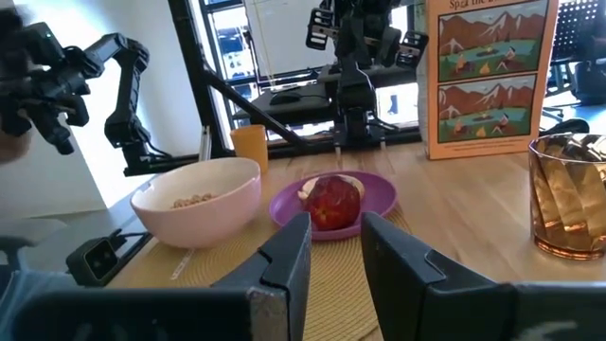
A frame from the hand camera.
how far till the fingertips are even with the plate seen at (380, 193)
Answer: Approximately 33.5 cm.
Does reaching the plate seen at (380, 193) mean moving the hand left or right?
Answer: Right.
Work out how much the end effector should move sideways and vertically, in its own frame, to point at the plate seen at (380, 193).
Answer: Right: 9.7 cm, down: 14.3 cm.
